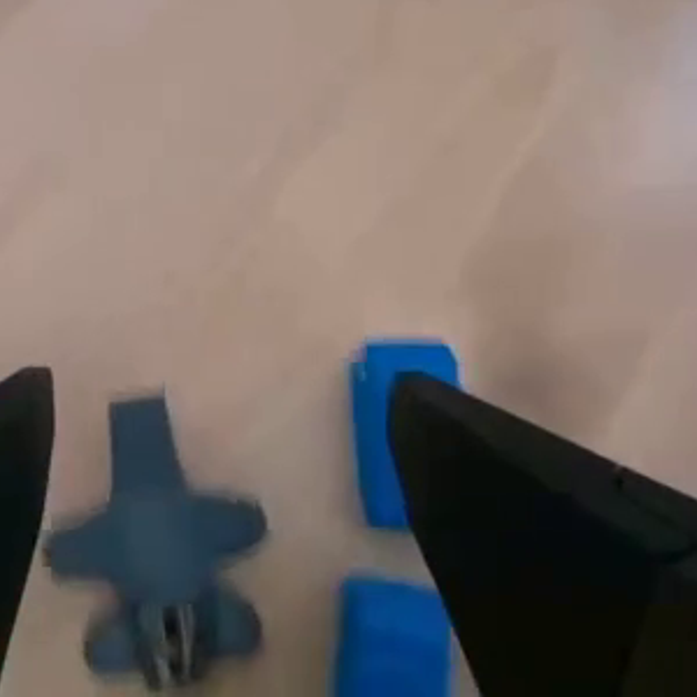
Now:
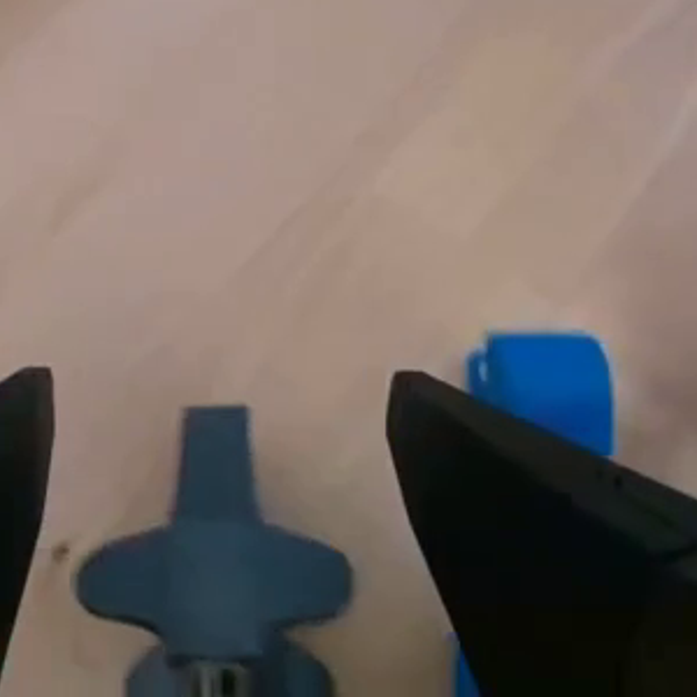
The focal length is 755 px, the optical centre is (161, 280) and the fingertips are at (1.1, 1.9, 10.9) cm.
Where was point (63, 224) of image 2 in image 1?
out of view
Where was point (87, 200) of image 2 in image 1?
[17, 220]
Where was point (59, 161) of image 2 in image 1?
out of view
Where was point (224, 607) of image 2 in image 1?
[167, 564]
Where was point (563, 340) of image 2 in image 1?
[422, 347]
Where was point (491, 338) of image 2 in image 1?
[367, 344]
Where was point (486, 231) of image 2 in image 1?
[363, 248]
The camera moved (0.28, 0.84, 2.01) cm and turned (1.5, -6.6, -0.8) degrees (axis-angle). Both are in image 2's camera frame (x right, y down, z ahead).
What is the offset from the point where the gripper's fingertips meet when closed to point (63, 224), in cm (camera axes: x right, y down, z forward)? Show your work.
Same point in image 1: out of view, so can't triangulate
Depth by eye ≈ 17.7 cm
Right of the camera = (x - centre x) × depth / focal length = (63 - 161) × 17.7 / 755 = -2.3 cm
Down from the camera = (y - centre y) × depth / focal length = (224 - 280) × 17.7 / 755 = -1.3 cm
Offset = (right, down, depth) - fingertips = (-2.3, -1.3, 17.7) - (1.1, 1.9, 10.9) = (-3.4, -3.2, 6.8) cm
Between the fingers? no
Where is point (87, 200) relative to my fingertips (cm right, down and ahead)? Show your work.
Same point in image 1: (17, 220)
Lens distortion: small
With the camera's turn undone = (17, 220) rotated by (-1.5, 6.6, 0.8) degrees = (106, 239)
Shift in y = 239 - 200 = 39 px
Pixels from centre = 239 - 280 = -41 px
Depth = (focal length × move down - pixels from centre × move ahead) / shift = (755 × 0.84 - (-41) × 2.01) / 39 = (634.2 - (-82.41)) / 39 = 716.61 / 39 = 18.4 cm
Right of the camera = (x - centre x) × depth / focal length = (87 - 161) × 18.4 / 755 = -1.8 cm
Down from the camera = (y - centre y) × depth / focal length = (200 - 280) × 18.4 / 755 = -1.9 cm
Offset = (right, down, depth) - fingertips = (-1.8, -1.9, 18.4) - (1.1, 1.9, 10.9) = (-2.9, -3.8, 7.5) cm
Between the fingers? no
